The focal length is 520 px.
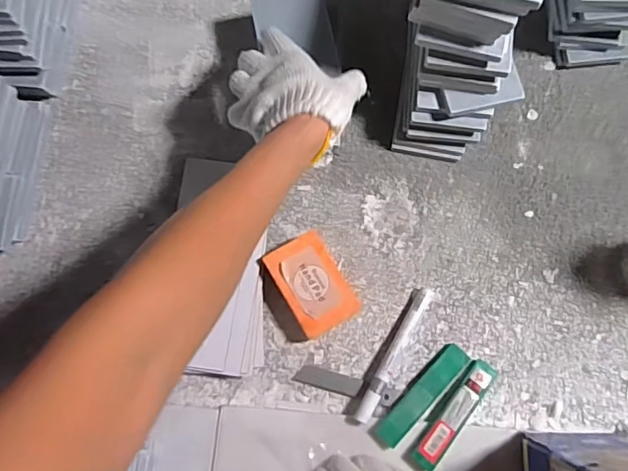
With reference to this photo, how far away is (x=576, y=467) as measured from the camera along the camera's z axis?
14.53 inches

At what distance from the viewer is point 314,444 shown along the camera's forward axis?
493mm

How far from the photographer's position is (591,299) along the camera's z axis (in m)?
0.523

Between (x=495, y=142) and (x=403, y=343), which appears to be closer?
(x=403, y=343)

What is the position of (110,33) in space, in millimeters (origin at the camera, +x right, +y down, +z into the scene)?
(-232, -231, 605)

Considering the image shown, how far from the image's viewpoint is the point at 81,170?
57.0 cm

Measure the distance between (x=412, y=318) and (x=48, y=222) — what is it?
1.283ft

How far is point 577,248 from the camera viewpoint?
534 mm

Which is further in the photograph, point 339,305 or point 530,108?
point 530,108

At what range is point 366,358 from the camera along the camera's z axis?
20.22 inches

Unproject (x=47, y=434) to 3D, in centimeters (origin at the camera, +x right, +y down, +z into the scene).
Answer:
(-10.5, 7.9, 21.0)

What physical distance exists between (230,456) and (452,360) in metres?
0.232

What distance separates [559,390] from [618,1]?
390 millimetres

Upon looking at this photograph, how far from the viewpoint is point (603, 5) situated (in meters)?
0.494

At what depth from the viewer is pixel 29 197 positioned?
550 mm

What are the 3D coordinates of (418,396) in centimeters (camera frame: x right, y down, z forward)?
(10.1, 15.6, 49.3)

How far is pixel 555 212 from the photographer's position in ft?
1.794

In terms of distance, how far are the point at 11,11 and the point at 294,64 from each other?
0.263 m

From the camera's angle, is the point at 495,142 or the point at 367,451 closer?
the point at 367,451

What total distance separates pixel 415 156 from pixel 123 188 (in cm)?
31.6

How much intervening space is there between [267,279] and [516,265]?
10.34 inches
